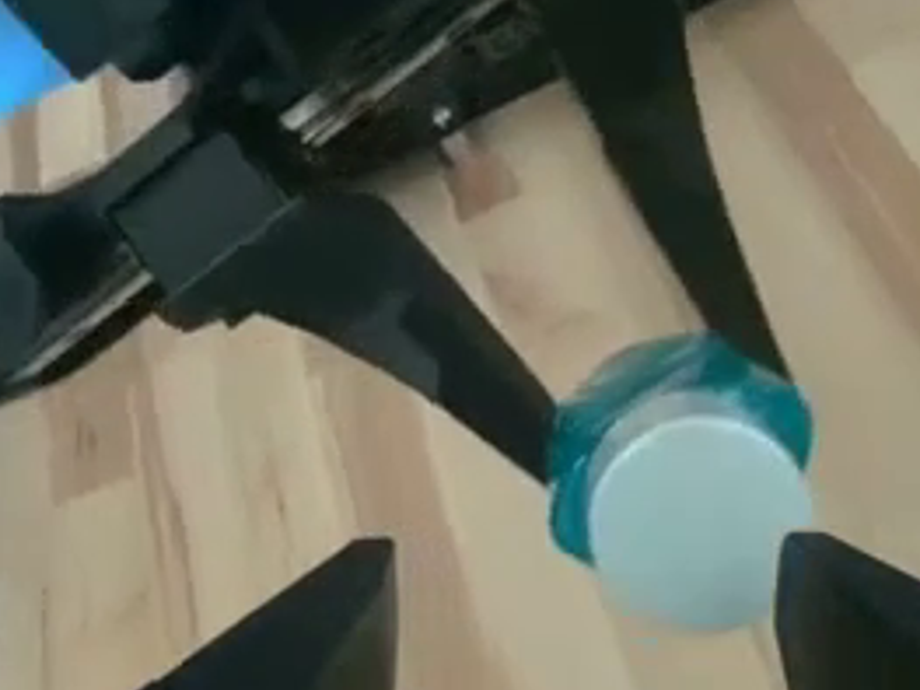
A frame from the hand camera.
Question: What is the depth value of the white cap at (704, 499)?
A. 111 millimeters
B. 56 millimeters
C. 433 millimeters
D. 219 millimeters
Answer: A. 111 millimeters

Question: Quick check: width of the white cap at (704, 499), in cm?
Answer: 2.2 centimeters.

